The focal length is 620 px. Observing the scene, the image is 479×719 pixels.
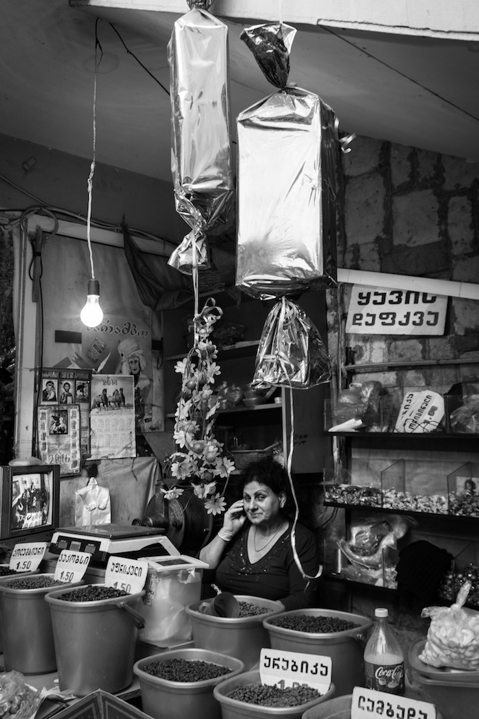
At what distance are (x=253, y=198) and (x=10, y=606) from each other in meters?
1.40

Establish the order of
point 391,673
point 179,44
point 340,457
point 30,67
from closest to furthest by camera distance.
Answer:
point 391,673
point 179,44
point 30,67
point 340,457

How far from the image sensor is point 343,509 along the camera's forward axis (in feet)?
11.3

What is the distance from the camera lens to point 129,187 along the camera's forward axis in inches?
173

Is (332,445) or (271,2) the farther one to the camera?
(332,445)

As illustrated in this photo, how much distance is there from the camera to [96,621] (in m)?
1.67

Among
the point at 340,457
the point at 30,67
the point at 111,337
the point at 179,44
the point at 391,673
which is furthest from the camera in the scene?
the point at 111,337

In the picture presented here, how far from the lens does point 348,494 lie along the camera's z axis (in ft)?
10.4

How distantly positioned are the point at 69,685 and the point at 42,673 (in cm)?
24

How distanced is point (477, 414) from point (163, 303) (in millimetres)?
2346

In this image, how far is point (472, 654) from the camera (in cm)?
126

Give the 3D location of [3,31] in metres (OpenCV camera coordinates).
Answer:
(-0.99, -1.38, 2.63)

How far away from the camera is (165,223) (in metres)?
4.60

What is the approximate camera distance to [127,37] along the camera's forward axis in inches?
103

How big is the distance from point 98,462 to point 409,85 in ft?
9.33

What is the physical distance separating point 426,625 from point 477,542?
47 centimetres

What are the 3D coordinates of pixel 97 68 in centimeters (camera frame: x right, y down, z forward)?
(-66, -136, 291)

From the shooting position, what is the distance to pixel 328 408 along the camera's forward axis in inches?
146

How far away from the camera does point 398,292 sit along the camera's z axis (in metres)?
3.34

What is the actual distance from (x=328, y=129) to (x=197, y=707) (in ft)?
4.51

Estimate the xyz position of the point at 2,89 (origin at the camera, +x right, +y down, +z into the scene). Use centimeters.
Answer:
(-121, -138, 320)

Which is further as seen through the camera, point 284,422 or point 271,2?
point 284,422
